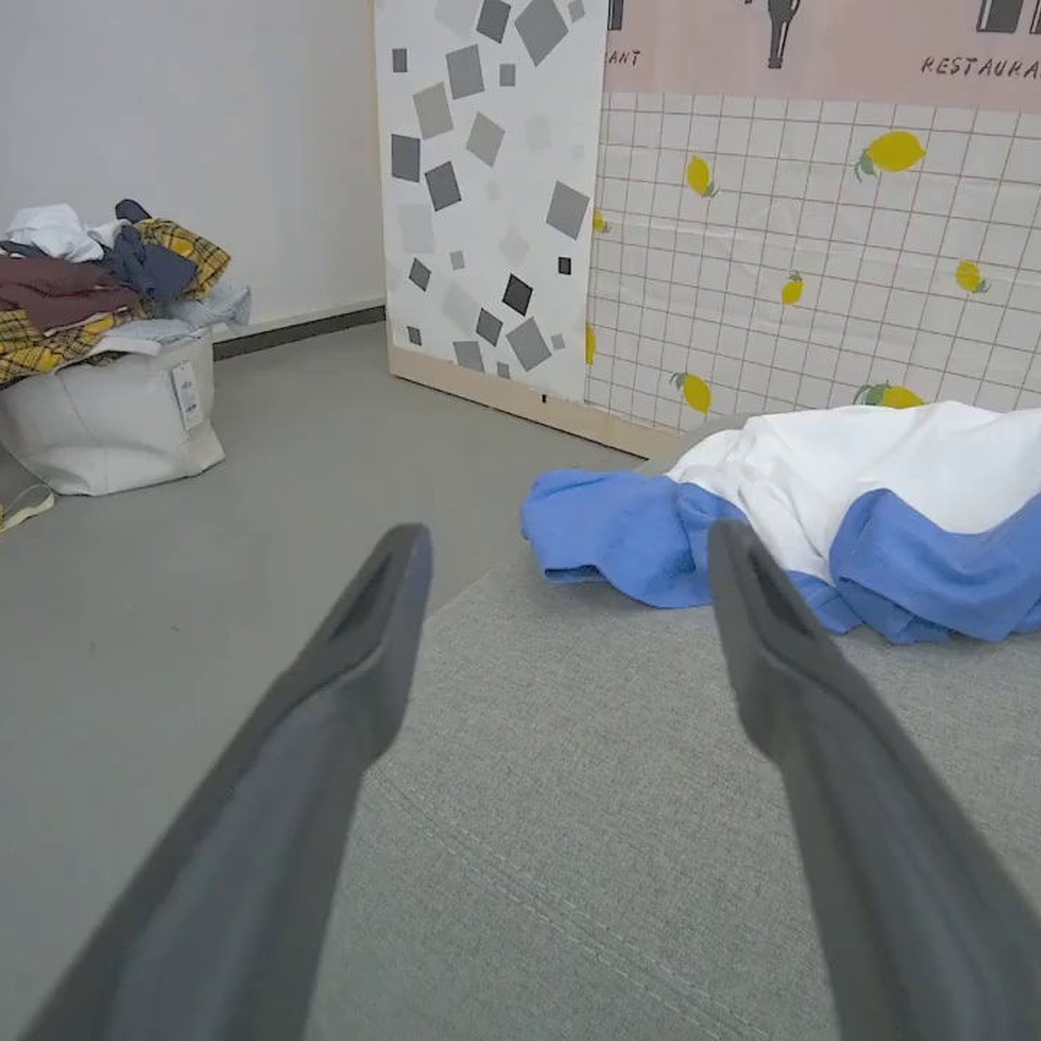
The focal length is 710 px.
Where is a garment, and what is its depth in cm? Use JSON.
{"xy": [64, 291], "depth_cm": 100.8}
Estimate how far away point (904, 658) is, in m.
0.33
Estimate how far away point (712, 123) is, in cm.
105.5
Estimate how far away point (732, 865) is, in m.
0.25
